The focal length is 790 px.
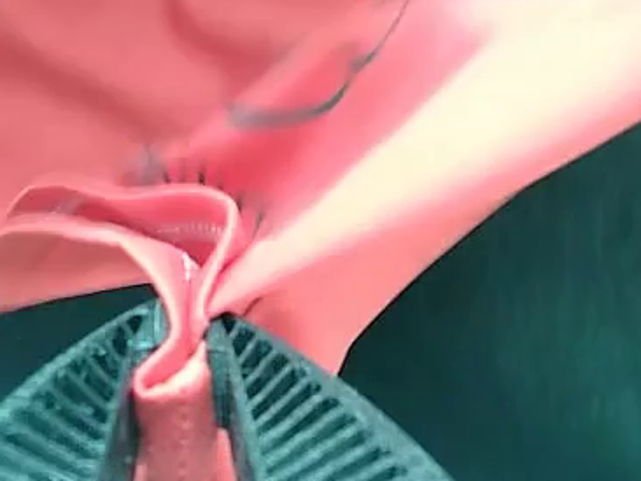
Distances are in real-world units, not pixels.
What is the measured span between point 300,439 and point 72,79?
0.723 ft

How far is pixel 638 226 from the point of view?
0.995 feet

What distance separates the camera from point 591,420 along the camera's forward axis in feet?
0.97

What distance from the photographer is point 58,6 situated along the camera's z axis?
0.955 feet

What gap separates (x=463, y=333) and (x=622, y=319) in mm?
58

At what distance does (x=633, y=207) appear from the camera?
0.30 meters

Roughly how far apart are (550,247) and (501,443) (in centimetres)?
7.5

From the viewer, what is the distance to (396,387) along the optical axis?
11.78 inches

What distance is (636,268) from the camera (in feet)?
0.99

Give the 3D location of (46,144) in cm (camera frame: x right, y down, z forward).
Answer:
(-10.0, -3.5, 28.4)

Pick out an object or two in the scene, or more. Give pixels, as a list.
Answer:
- red shirt (414, 70)

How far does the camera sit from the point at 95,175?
0.28 metres

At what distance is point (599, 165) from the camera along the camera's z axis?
1.002ft

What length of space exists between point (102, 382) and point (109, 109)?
18.6 centimetres

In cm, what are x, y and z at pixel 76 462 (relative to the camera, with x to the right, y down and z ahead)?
(-3.0, 2.7, 9.6)
